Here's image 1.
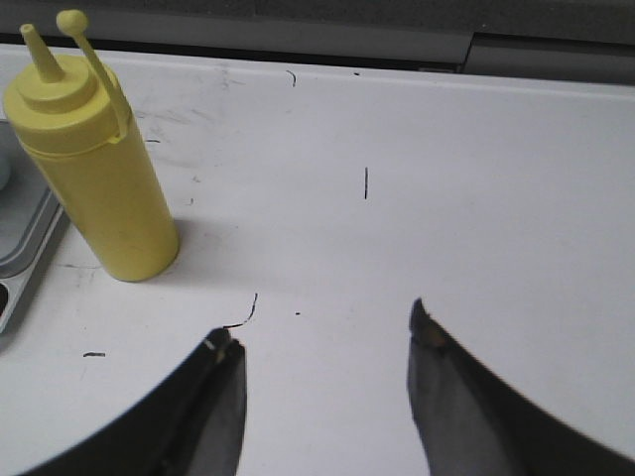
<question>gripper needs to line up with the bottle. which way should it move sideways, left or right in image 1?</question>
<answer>left</answer>
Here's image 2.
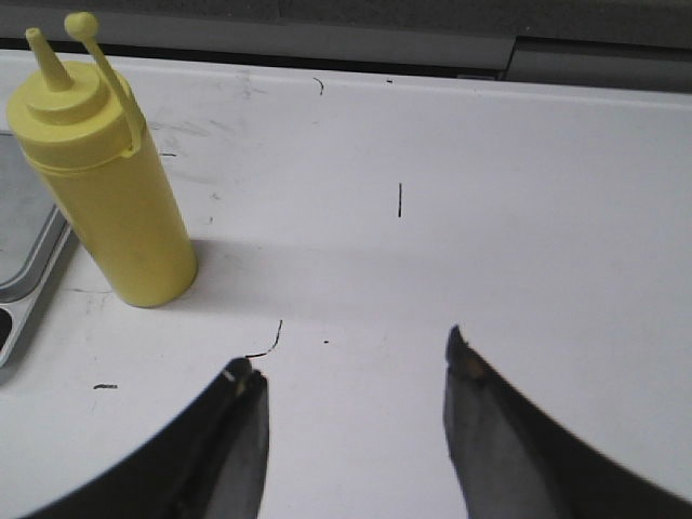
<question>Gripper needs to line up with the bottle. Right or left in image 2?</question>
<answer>left</answer>
